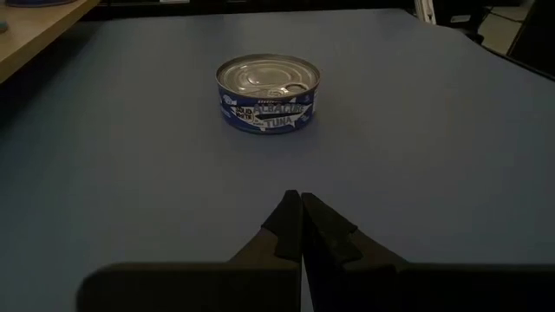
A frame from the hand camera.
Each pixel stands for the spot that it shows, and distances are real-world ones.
Question: Length of the straight line joining the point at x=402, y=151 and the point at x=471, y=243?
Answer: approx. 3.1 inches

Question: Length of the straight line joining the point at x=153, y=246 and the point at x=42, y=243?
Answer: approx. 2.3 inches

Question: Length of the straight line joining the point at x=212, y=222 and the point at x=212, y=28?
Answer: approx. 14.2 inches

Question: Where along the depth axis is the point at x=502, y=239, counting from the camera?
Answer: approx. 6.0 inches

Question: How far back from the lens is the point at x=471, y=243?
Answer: approx. 5.9 inches

Question: For this photo, is the point at x=42, y=243 or the point at x=212, y=28 closer to the camera?
Answer: the point at x=42, y=243

Question: For this image, is the point at x=212, y=222 less than 9 inches away from the camera? Return a boolean.
Answer: true

